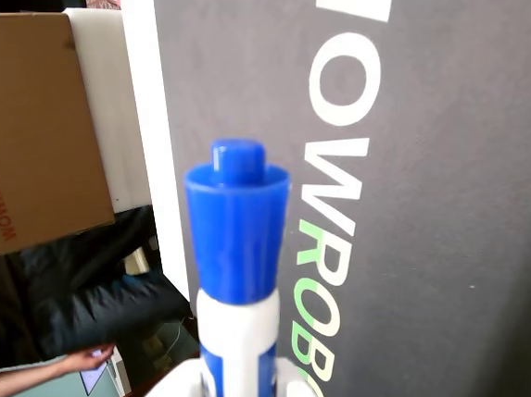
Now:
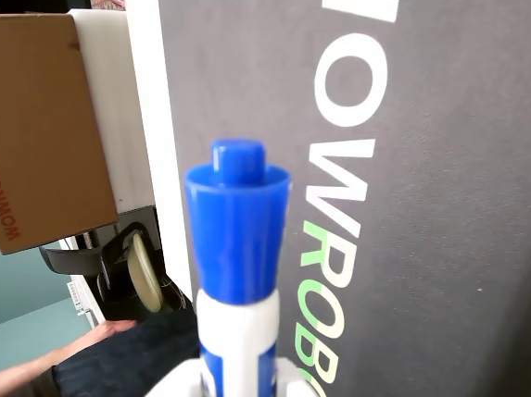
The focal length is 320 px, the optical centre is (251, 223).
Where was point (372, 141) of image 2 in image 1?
[367, 139]
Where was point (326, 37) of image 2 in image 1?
[321, 36]
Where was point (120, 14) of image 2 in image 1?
[116, 13]
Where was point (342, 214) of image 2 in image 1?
[337, 212]
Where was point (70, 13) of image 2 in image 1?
[66, 12]
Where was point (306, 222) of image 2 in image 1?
[302, 221]
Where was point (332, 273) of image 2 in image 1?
[327, 271]
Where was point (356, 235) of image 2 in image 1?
[351, 233]
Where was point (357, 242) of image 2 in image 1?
[352, 241]
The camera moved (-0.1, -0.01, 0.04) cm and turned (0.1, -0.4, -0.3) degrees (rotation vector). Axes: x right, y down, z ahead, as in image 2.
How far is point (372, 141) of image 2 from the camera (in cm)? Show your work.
Same point in image 1: (367, 139)
Lens distortion: small
With the camera's turn undone = (367, 139) rotated by (-0.1, 0.4, 0.3) degrees = (370, 140)
Parallax in x = 370 - 372 = -2 px, too small to triangulate
Estimated depth ≈ 14.6 cm
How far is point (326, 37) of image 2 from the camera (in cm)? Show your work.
Same point in image 1: (321, 36)
Lens distortion: small
With the camera's turn undone = (321, 36) rotated by (-0.1, 0.4, 0.3) degrees = (324, 37)
Parallax in x = 324 - 326 = -2 px, too small to triangulate
Estimated depth ≈ 15.1 cm
